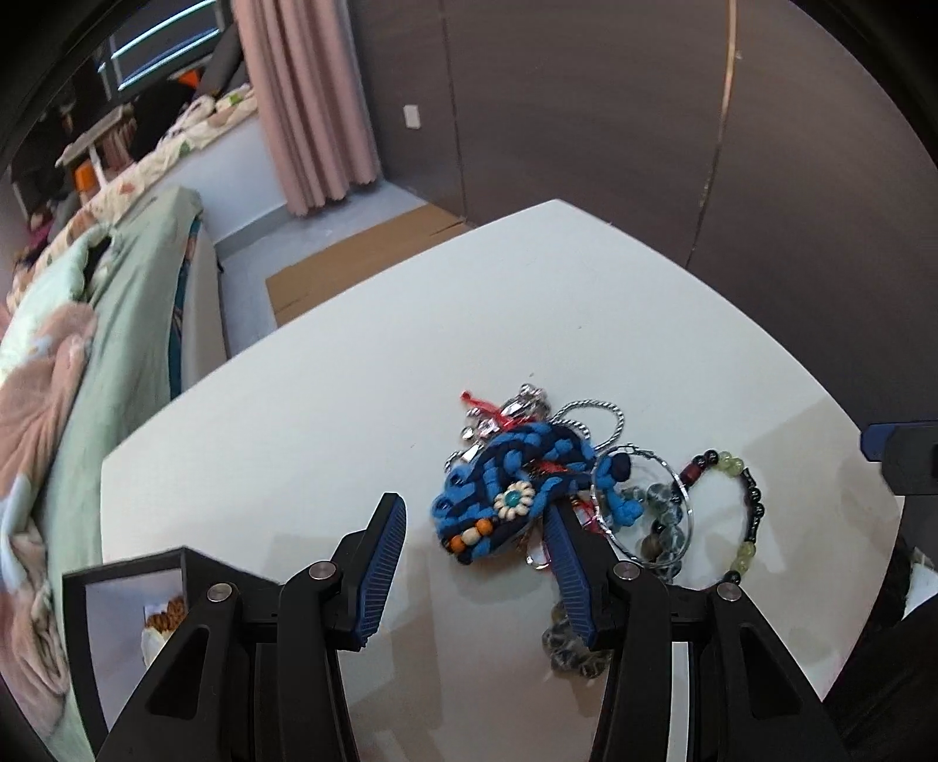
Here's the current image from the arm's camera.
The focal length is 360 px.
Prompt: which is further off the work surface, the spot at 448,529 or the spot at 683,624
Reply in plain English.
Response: The spot at 683,624 is higher.

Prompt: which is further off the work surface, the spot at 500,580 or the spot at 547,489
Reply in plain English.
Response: The spot at 547,489 is higher.

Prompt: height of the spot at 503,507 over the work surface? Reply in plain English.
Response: It's 2.6cm up.

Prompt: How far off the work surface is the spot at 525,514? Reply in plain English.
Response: It's 2.7cm up.

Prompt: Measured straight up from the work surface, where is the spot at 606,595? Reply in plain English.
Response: It's 5.2cm up.

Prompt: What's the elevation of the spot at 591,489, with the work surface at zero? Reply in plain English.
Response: Its height is 1.6cm.

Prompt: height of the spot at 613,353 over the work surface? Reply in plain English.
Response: Its height is 0.0cm.

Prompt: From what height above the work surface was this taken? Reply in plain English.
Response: The camera is at 13.9cm.

